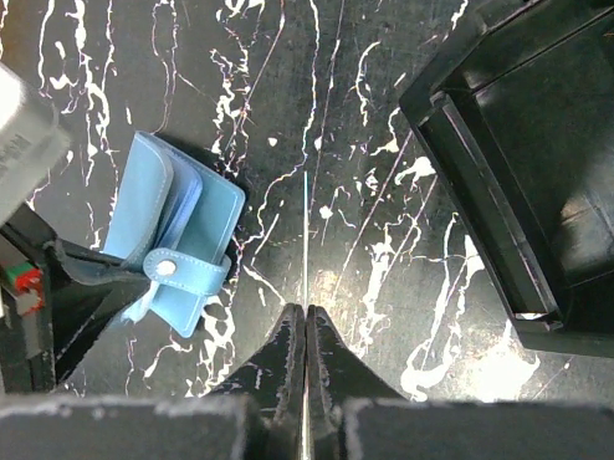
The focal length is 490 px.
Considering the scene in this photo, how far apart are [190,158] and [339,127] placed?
0.090 metres

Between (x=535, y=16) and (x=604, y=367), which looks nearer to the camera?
(x=535, y=16)

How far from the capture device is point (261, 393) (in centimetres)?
8.1

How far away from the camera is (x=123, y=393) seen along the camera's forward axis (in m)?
0.346

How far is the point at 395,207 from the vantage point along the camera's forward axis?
24.6 cm

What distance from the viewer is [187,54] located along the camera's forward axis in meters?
0.284

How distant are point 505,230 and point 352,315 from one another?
0.104 meters

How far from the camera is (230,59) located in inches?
10.75

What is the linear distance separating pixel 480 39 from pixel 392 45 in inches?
3.59

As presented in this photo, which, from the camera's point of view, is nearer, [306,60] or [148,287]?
[306,60]

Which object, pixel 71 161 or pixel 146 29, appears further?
pixel 71 161

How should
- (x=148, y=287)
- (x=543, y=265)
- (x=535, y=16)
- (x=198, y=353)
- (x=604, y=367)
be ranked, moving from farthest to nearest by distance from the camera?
1. (x=198, y=353)
2. (x=148, y=287)
3. (x=604, y=367)
4. (x=543, y=265)
5. (x=535, y=16)

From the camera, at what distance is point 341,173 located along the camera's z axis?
256mm

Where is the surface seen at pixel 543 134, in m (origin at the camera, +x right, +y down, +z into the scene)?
(0.104, -0.041, 0.213)

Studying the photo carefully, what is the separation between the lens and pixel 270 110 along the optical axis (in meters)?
0.267

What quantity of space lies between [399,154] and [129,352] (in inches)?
9.06

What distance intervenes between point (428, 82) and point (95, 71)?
0.744 feet

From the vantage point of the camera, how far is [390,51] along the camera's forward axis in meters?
0.237

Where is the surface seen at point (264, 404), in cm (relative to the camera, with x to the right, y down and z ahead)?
(-0.7, 2.7, 7.4)

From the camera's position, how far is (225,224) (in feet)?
0.913

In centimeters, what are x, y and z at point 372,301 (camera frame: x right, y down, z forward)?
(3.5, 3.8, 25.8)

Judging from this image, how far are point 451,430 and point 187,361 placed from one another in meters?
0.307

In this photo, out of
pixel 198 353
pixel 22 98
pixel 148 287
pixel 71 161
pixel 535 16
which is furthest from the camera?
pixel 71 161
